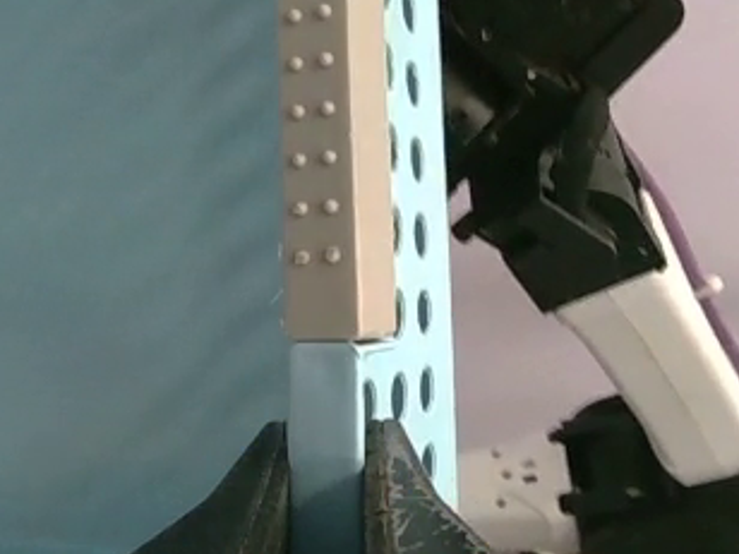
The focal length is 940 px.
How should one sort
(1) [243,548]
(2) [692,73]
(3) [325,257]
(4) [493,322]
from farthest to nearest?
(4) [493,322], (2) [692,73], (3) [325,257], (1) [243,548]

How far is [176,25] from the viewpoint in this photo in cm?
22.8

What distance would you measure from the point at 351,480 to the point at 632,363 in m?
0.351

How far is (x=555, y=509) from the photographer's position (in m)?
0.539

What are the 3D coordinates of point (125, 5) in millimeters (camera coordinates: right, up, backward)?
(-61, 68, -234)

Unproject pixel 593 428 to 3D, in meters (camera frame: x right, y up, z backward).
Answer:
(0.135, -0.090, -0.557)

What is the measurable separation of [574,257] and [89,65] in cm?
21.0

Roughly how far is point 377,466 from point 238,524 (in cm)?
2.5

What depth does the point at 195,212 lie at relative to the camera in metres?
0.225

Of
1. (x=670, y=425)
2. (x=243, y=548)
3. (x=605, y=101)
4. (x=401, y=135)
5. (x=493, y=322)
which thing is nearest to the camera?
(x=243, y=548)

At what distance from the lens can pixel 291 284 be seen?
0.123m

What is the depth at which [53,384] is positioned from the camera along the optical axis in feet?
0.787

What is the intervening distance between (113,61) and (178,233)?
0.157ft

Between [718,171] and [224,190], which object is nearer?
[224,190]

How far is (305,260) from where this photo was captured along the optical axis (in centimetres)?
12.2

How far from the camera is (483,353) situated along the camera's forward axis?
846mm

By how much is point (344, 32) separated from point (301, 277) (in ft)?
0.105

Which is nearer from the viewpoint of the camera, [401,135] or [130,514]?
[401,135]

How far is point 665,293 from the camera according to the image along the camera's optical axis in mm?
412

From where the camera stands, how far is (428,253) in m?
0.155

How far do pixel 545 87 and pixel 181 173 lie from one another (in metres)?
0.159

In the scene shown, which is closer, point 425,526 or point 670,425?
point 425,526

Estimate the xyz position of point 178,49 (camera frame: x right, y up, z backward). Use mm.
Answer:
(-46, 55, -228)
